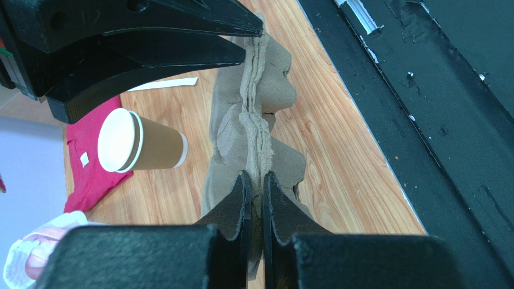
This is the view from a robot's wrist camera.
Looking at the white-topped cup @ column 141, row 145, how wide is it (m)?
0.073 meters.
